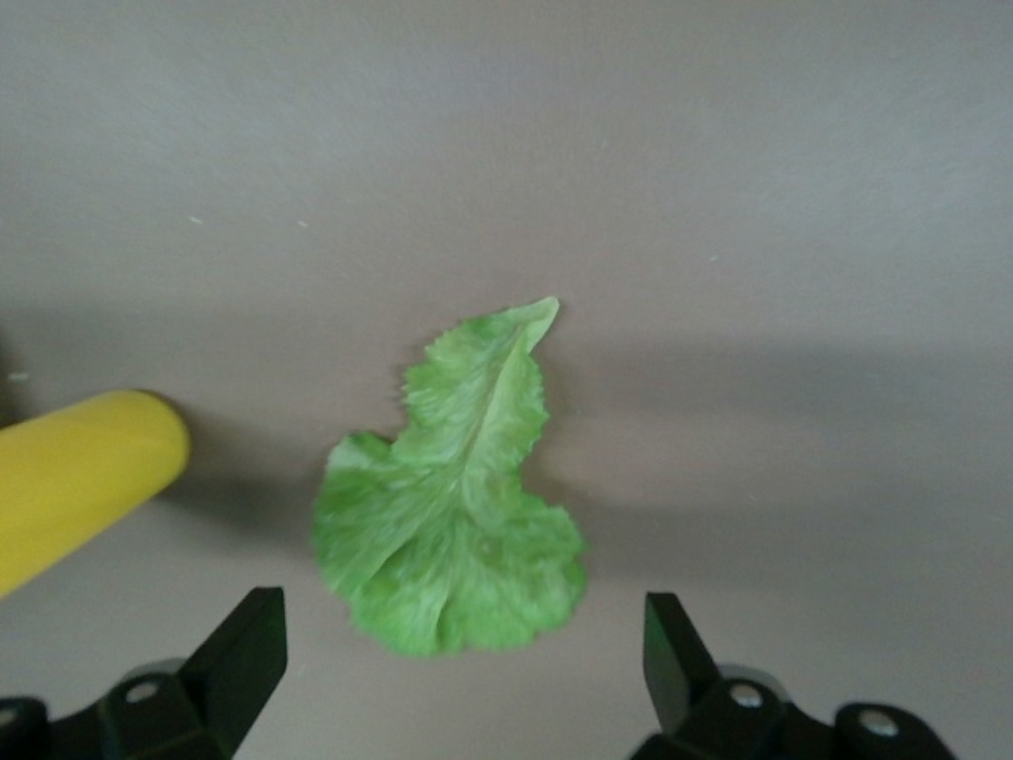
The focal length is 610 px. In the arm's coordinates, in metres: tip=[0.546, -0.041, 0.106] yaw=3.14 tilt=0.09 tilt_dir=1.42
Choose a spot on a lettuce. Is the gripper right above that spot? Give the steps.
Lettuce: at (450, 507)
Going straight down, the gripper lands at: (484, 487)
Gap right in the picture ≈ -0.015 m
Gap up in the picture ≈ -0.013 m
Picture right, in the arm's axes = (cos(yaw), sin(yaw)) = (cos(3.14), sin(3.14)) = (-1.000, 0.002)
Picture up, in the arm's axes = (-sin(yaw), cos(yaw)) = (-0.002, -1.000)
Move = gap right × picture right + gap up × picture up = -0.015 × (-1.000, 0.002) + (-0.013) × (-0.002, -1.000) = (0.015, 0.013) m
Goal = tip + move = (0.546, -0.041) + (0.015, 0.013) = (0.561, -0.028) m
Length of the move = √(0.015² + 0.013²) = 0.01985 m
Lined up (within 0.02 m)? 0.01985 < 0.02, so yes
